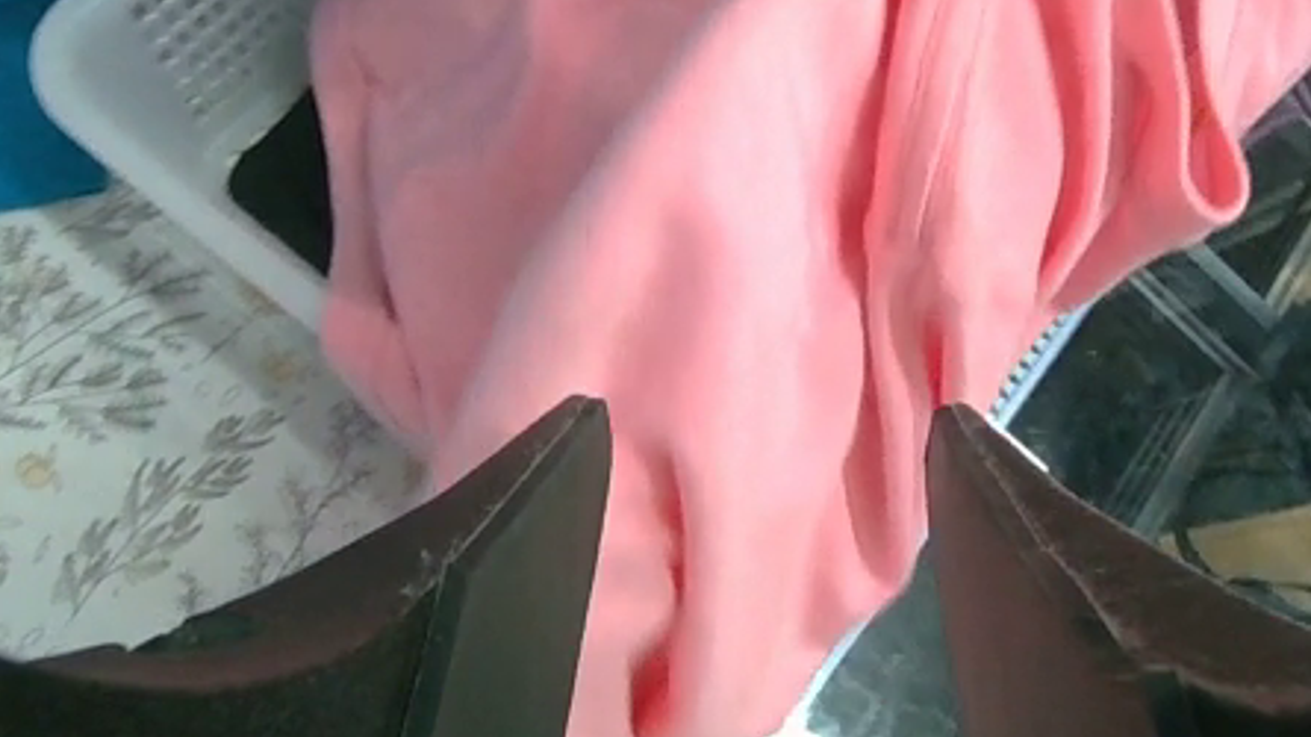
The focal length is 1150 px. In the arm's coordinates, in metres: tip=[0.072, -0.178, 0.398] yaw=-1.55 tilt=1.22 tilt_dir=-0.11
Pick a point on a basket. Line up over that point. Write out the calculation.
Basket: at (169, 60)
Where the gripper would land: (674, 474)
Offset right in the image ~ -0.143 m
Offset up in the image ~ 0.205 m
Image right, in the arm's axes = (cos(yaw), sin(yaw)) = (cos(-1.55), sin(-1.55)) = (0.021, -1.000)
Image up, in the arm's axes = (-sin(yaw), cos(yaw)) = (1.000, 0.021)
Move = offset right * image right + offset up * image up = -0.143 * (0.021, -1.000) + 0.205 * (1.000, 0.021) = (0.202, 0.147) m
Target = tip + move = (0.072, -0.178) + (0.202, 0.147) = (0.274, -0.031) m
Distance to move = sqrt(0.202**2 + 0.147**2) = 0.250 m
Lined up before moving (within 0.02 m)? 0.250 >= 0.02, so no
